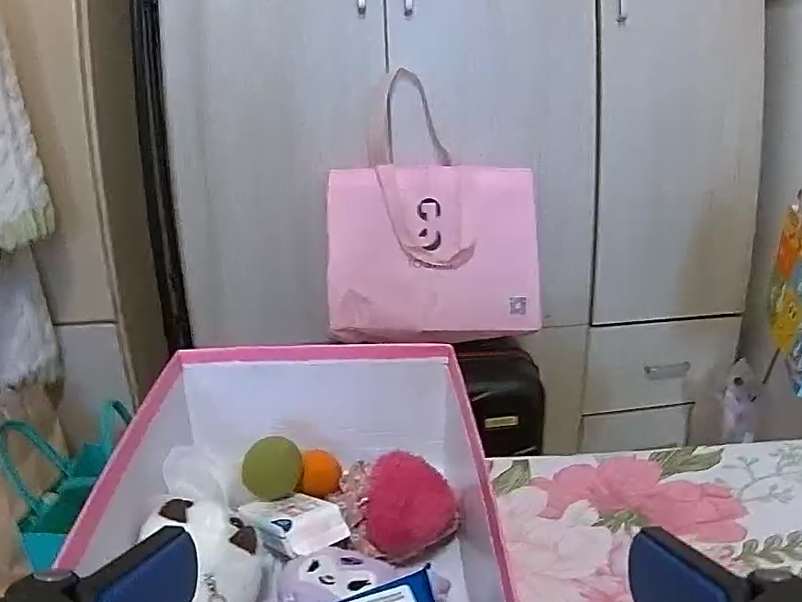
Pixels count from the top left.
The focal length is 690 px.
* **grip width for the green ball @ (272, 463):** 4.0 centimeters
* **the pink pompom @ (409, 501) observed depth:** 40.6 centimeters
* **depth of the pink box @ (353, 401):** 50.1 centimeters
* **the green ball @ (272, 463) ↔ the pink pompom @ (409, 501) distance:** 9.7 centimeters
